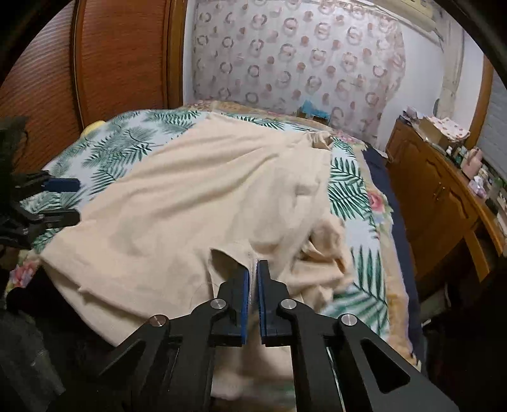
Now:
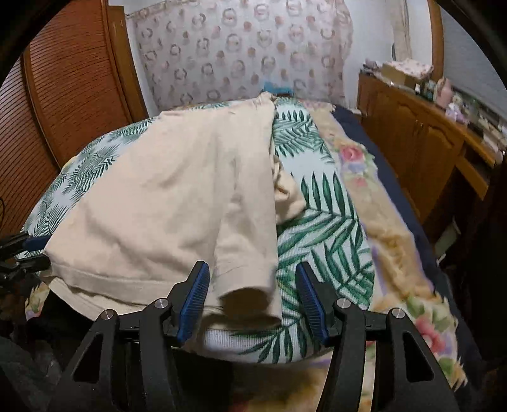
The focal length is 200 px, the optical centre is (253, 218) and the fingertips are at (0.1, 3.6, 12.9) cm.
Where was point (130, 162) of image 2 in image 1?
[170, 162]
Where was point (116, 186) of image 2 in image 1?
[147, 188]
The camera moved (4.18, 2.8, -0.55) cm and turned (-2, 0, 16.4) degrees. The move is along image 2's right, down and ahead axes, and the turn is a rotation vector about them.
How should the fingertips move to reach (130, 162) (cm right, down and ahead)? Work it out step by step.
Match in image 1: (170, 162)
Lens distortion: too large to triangulate
Depth ≈ 19.7 cm
Right of the camera ≈ -14.5 cm
Down from the camera ≈ -6.6 cm
From the fingertips = (right, down, depth) - fingertips = (-14.5, -6.6, 19.7) - (0.1, 3.6, 12.9) = (-14.6, -10.2, 6.8) cm
Is that point where the fingertips would close? no
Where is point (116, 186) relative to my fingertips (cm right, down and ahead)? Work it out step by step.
Match in image 1: (147, 188)
Lens distortion: too large to triangulate
Depth ≈ 16.9 cm
Right of the camera ≈ -14.1 cm
Down from the camera ≈ -3.2 cm
From the fingertips = (right, down, depth) - fingertips = (-14.1, -3.2, 16.9) - (0.1, 3.6, 12.9) = (-14.2, -6.8, 4.0) cm
Is that point where the fingertips would close? no
